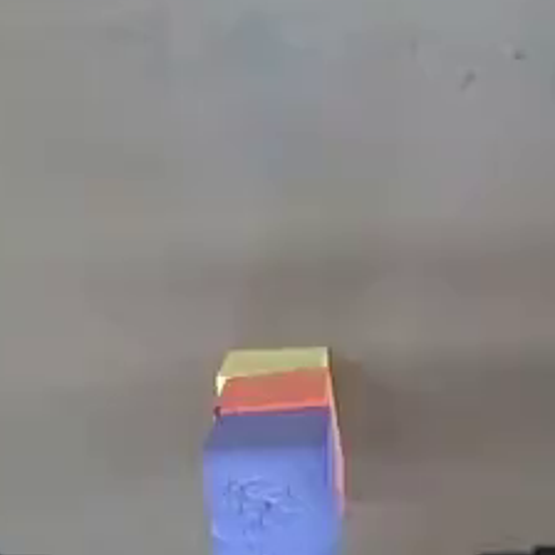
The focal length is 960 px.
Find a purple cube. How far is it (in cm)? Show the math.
Location: (276, 511)
Opposite edges: (207, 497), (335, 486)
Span in pixels = sqrt((335 - 207)^2 + (497 - 486)^2) = 128 px
Actual span: about 5.7 cm
Distance from the camera = focal length * actual span / span in pixels = 960 * 5.7 / 128 = 42.8 cm
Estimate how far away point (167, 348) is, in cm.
60.7
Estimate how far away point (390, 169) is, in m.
0.584
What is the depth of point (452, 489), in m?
0.618
